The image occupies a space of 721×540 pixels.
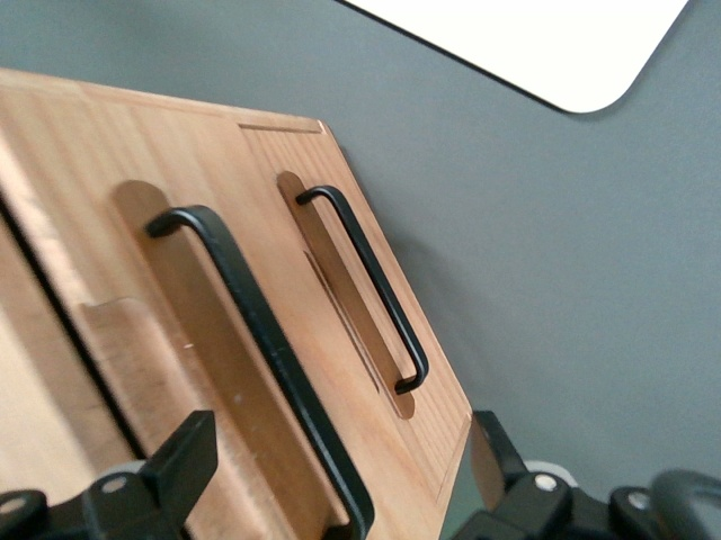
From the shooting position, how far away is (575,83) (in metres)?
0.342

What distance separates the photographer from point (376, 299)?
1.156 ft

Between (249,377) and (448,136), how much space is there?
290 mm

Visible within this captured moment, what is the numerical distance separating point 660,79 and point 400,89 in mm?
206

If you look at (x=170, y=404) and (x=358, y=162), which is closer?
(x=170, y=404)

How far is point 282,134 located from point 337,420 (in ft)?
0.715

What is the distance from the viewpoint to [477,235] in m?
0.406

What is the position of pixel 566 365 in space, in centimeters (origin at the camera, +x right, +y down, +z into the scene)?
(18.8, 9.0, 40.7)

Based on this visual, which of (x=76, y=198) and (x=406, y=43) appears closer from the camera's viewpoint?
(x=76, y=198)

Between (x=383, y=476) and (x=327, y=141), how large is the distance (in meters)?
0.289

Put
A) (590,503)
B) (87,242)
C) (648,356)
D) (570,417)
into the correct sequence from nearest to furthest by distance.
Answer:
(590,503) → (87,242) → (648,356) → (570,417)

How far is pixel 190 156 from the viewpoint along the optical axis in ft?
0.765

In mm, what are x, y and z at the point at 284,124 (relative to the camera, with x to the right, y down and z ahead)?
(-66, -118, 349)

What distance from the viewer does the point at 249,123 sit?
305mm

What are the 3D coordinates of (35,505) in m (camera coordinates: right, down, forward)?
(-0.070, 0.050, 0.091)

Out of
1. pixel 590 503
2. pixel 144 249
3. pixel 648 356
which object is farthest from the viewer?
pixel 648 356

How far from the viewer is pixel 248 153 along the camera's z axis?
0.934 ft

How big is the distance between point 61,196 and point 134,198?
3.1 centimetres

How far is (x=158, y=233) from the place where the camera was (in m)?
0.183

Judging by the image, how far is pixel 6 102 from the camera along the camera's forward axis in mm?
157

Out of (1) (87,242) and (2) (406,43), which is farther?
(2) (406,43)

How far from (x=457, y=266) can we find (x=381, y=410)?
0.596ft

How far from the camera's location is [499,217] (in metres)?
0.394
